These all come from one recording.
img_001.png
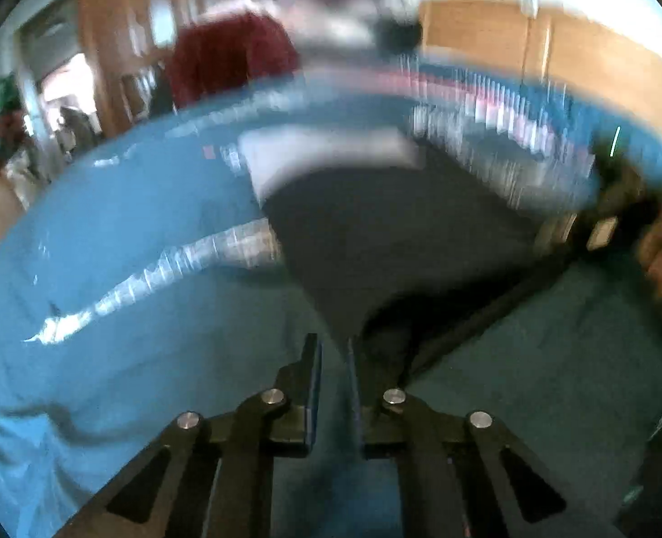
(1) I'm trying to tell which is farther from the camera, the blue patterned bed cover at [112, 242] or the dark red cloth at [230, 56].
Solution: dark red cloth
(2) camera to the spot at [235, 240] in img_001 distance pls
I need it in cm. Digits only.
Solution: 23.5
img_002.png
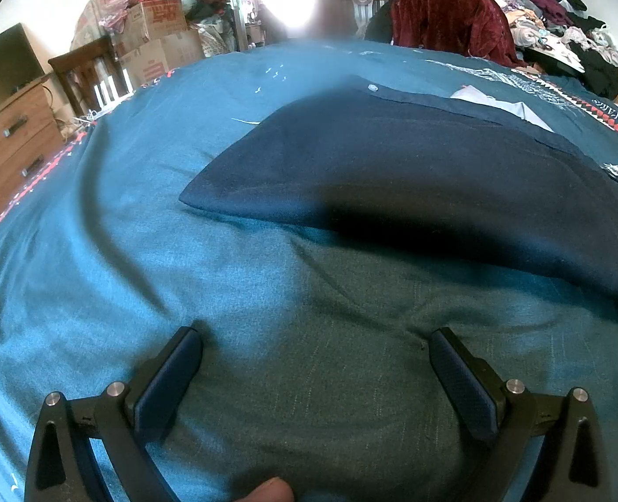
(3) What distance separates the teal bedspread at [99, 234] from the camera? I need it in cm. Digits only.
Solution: 14.3
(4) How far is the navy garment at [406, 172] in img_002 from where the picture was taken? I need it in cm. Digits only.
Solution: 14.2
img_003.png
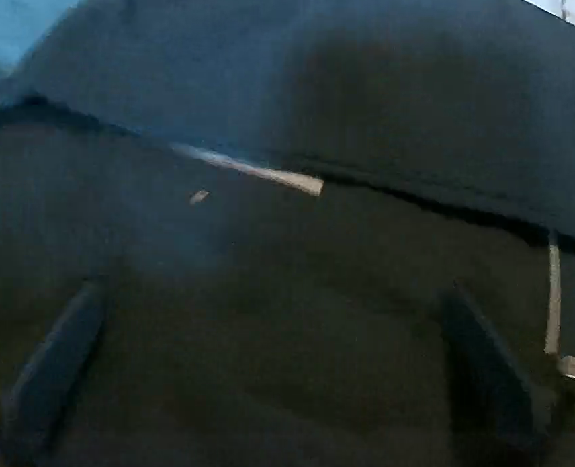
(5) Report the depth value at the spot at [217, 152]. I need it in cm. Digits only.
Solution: 12.7
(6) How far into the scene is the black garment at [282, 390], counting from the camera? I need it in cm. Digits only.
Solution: 9.4
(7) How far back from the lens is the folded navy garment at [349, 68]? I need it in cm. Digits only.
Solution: 14.9
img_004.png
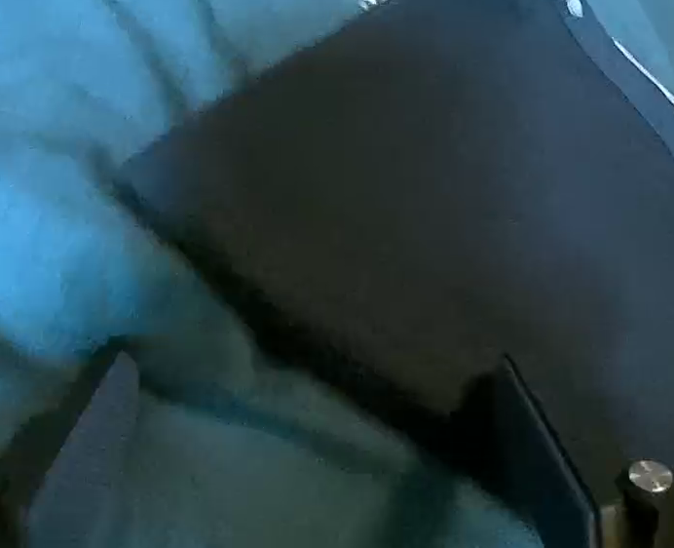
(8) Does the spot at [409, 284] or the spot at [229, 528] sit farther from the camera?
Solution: spot at [409, 284]
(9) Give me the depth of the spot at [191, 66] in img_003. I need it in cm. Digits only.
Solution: 14.1
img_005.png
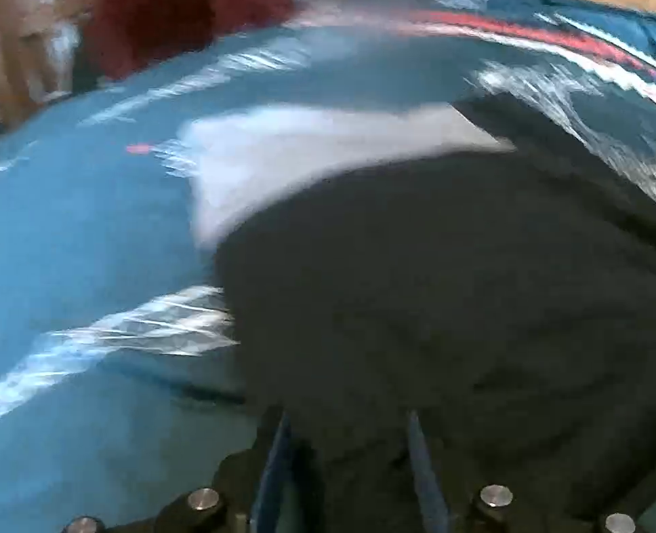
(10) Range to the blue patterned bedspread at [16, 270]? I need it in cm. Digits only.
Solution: 27.4
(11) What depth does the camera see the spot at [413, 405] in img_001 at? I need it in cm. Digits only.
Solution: 7.3
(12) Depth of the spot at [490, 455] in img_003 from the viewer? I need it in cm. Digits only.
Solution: 7.4
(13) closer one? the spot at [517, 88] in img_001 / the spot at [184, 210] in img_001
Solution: spot at [184, 210] in img_001
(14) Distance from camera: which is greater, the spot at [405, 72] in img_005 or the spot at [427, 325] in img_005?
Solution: spot at [405, 72] in img_005
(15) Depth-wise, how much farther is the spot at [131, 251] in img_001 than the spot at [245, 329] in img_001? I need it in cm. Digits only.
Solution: 7.7
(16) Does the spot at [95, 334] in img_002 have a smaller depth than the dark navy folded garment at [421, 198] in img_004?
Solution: Yes
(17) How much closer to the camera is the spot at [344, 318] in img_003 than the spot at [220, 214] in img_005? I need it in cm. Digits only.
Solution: 15.1
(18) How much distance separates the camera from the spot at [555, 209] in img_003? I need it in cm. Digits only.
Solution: 12.6
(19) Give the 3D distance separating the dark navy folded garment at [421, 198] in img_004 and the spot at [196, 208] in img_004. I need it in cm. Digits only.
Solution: 6.5
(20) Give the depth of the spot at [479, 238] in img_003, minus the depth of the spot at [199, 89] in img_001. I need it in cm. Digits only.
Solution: -91.4
